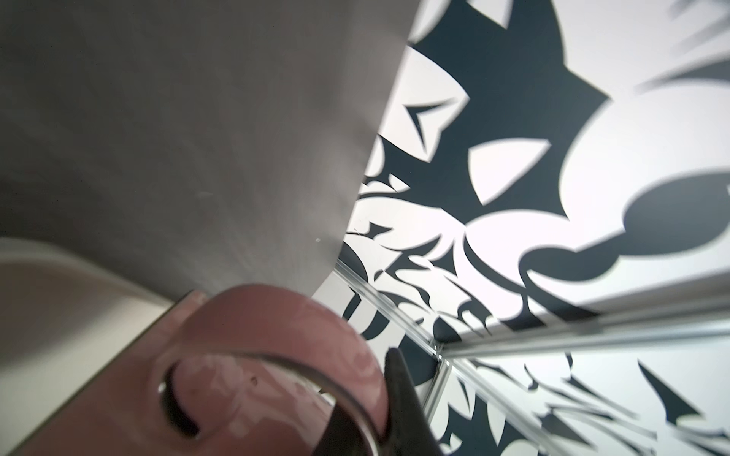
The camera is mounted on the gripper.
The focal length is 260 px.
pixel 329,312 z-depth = 7.8 centimetres
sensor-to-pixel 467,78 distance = 26.7 centimetres
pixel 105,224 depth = 9.5 centimetres
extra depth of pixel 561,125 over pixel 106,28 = 18.5 centimetres
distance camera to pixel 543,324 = 46.3 centimetres
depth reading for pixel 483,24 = 23.0 centimetres
